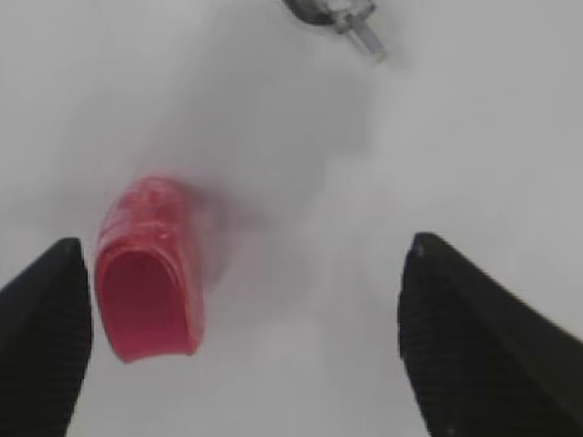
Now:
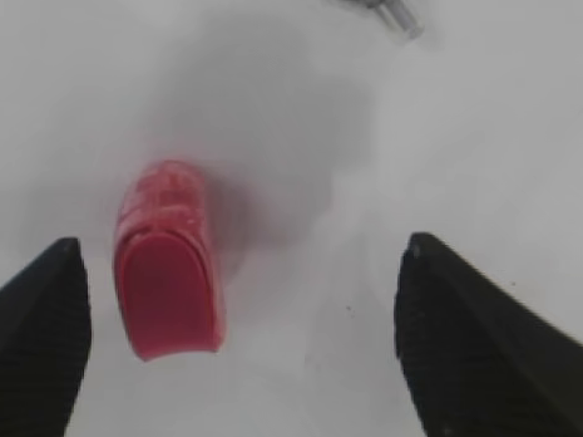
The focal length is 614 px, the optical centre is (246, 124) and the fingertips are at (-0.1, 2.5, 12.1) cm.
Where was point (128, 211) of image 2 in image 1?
[109, 226]
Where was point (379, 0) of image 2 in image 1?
[347, 26]
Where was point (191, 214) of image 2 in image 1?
[167, 229]
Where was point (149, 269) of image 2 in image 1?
[126, 280]
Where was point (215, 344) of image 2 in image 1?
[191, 348]
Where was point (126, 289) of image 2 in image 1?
[104, 298]
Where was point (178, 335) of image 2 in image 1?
[155, 340]
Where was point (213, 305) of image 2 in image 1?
[187, 313]
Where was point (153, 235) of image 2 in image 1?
[129, 250]
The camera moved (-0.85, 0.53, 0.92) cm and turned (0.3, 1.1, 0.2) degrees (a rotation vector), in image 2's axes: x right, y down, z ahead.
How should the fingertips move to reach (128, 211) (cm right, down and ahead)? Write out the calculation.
Match in image 1: (109, 226)
Lens distortion: small
Corrected for the turn = (109, 226) rotated by (-0.3, -1.1, -0.2) degrees = (97, 230)
Disparity in x = 97 - 128 = -31 px
Pixels from centre = 97 - 246 = -149 px
Depth = (focal length × move right - pixels from centre × move ahead) / disparity = (614 × (-0.85) - (-149) × 0.92) / (-31) = (-521.9 - (-137.08)) / (-31) = -384.82 / (-31) = 12.4 cm
Right of the camera = (x - centre x) × depth / focal length = (128 - 246) × 12.4 / 614 = -2.4 cm
Down from the camera = (y - centre y) × depth / focal length = (211 - 124) × 12.4 / 614 = 1.8 cm
Offset = (right, down, depth) - fingertips = (-2.4, 1.8, 12.4) - (-0.1, 2.5, 12.1) = (-2.3, -0.7, 0.3) cm
Would the fingertips close on that exact spot? maybe
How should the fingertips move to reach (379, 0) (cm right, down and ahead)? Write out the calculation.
Match in image 1: (347, 26)
Lens distortion: small
Corrected for the turn = (347, 26) rotated by (-0.3, -1.1, -0.2) degrees = (335, 29)
Disparity in x = 335 - 379 = -44 px
Pixels from centre = 335 - 246 = 89 px
Depth = (focal length × move right - pixels from centre × move ahead) / disparity = (614 × (-0.85) - 89 × 0.92) / (-44) = (-521.9 - 81.88) / (-44) = -603.78 / (-44) = 13.7 cm
Right of the camera = (x - centre x) × depth / focal length = (379 - 246) × 13.7 / 614 = 3.0 cm
Down from the camera = (y - centre y) × depth / focal length = (0 - 124) × 13.7 / 614 = -2.8 cm
Offset = (right, down, depth) - fingertips = (3.0, -2.8, 13.7) - (-0.1, 2.5, 12.1) = (3.1, -5.3, 1.6) cm
Would the fingertips close on that exact spot? no
